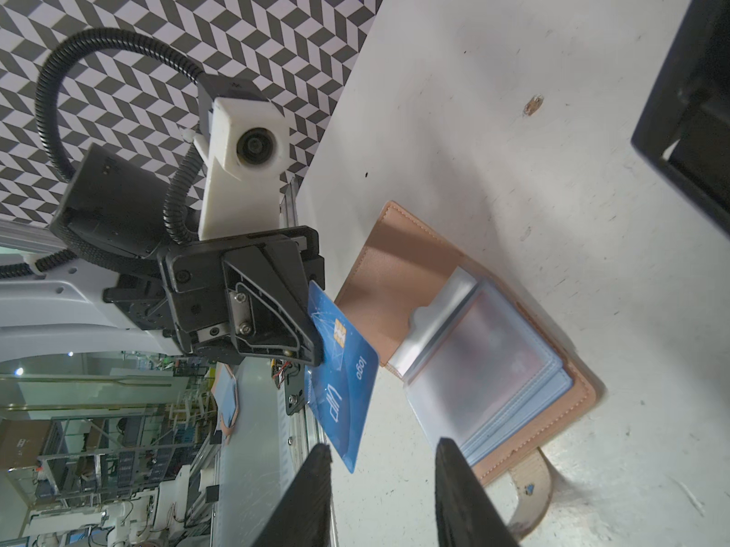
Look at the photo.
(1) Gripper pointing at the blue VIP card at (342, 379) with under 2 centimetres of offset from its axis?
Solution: Yes
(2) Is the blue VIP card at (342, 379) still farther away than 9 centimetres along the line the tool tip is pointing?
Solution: No
